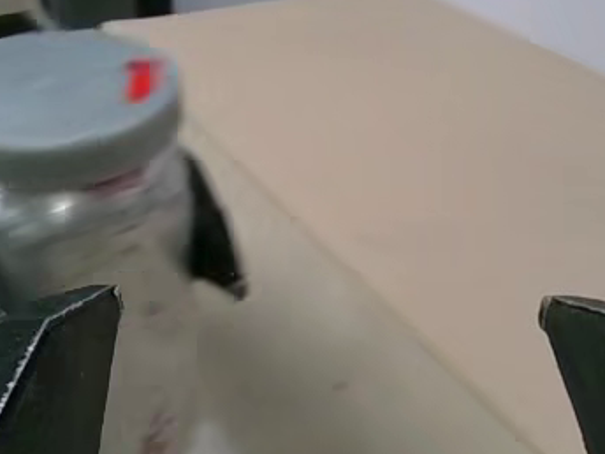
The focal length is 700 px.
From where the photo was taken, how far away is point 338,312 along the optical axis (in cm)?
37.5

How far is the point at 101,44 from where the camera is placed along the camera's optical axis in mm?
152

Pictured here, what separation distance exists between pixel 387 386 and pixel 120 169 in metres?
0.232

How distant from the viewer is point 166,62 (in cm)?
15.1

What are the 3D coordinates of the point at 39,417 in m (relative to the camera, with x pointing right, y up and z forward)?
(-0.026, -0.019, 0.069)

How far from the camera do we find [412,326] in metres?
0.368

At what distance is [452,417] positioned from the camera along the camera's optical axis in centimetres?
31.7

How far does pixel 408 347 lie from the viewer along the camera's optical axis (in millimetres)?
355

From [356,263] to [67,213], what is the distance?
292 millimetres

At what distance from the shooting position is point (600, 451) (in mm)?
88

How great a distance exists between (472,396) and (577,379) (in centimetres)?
24.7

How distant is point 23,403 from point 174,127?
8.3cm

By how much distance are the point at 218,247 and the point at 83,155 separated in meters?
0.064

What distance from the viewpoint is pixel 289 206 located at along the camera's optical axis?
1.481 feet

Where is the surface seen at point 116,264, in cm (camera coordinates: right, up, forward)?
(-3.7, -0.8, 13.9)

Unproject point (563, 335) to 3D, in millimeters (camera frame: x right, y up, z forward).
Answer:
(36, -15, 97)

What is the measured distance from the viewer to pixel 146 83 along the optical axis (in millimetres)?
142
